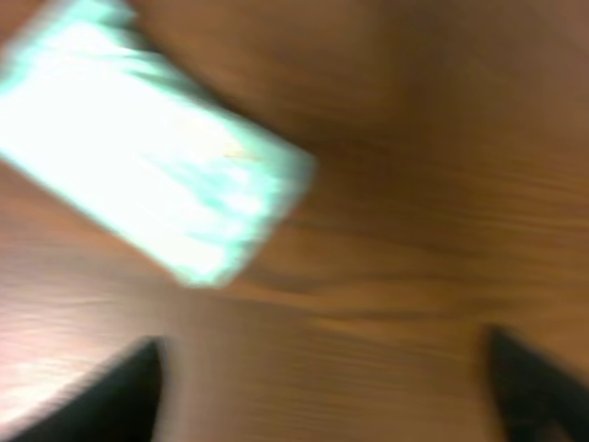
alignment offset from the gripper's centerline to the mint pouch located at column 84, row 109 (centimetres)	left: 12, up: 4
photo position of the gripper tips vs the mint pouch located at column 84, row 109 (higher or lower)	lower
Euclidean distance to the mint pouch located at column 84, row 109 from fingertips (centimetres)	18
